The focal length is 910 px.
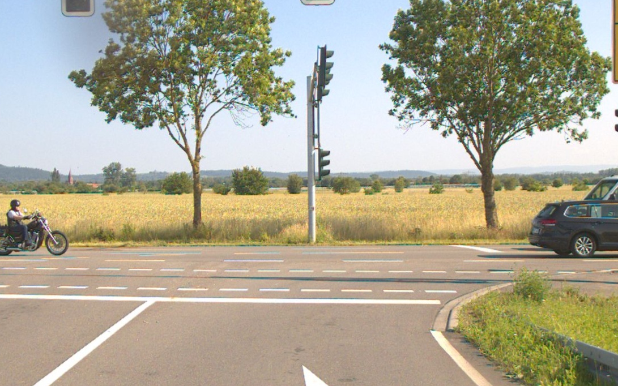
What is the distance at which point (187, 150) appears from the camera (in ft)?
142

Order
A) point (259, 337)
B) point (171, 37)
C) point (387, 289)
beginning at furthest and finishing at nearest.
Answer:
point (171, 37), point (387, 289), point (259, 337)

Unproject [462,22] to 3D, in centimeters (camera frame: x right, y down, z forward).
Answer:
(759, -806, 4581)

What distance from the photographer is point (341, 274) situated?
1827cm

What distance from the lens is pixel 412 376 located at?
806cm

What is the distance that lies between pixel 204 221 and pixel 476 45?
57.9 feet

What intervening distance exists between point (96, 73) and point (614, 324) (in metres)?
34.8

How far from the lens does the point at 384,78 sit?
4528 centimetres

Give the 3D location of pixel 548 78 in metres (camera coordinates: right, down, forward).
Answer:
(11.61, -5.32, 45.17)

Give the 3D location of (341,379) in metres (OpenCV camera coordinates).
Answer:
(0.27, 1.52, 7.77)

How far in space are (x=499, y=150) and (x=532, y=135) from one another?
5449 mm

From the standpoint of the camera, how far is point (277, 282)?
16733mm

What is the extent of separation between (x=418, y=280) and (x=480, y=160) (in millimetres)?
28988

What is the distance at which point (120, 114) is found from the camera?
1770 inches

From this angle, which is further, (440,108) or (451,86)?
(440,108)

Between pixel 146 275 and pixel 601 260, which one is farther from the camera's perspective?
pixel 601 260

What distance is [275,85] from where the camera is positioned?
45.2 metres

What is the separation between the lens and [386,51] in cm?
4352

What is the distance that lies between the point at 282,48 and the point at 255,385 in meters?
34.8

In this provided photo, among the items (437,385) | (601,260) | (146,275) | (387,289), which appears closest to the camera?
(437,385)

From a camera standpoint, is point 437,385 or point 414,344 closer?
point 437,385

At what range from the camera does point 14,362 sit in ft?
27.6

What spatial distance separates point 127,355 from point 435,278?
9.51 meters
